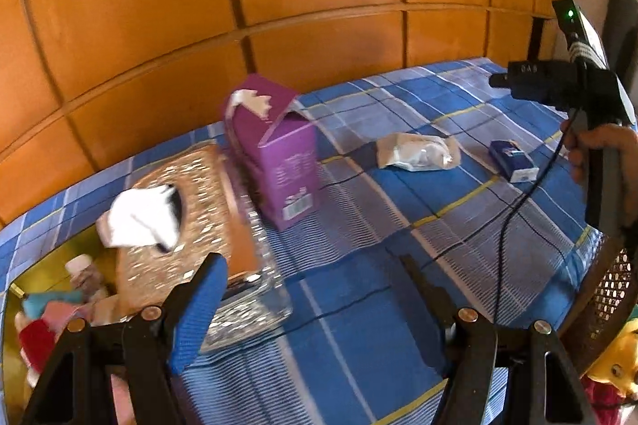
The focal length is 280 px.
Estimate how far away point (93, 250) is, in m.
0.295
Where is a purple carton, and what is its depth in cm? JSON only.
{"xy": [271, 140], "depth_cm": 23.8}
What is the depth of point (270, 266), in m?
0.184
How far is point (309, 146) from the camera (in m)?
0.270
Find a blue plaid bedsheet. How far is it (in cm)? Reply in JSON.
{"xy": [337, 382], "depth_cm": 18.2}
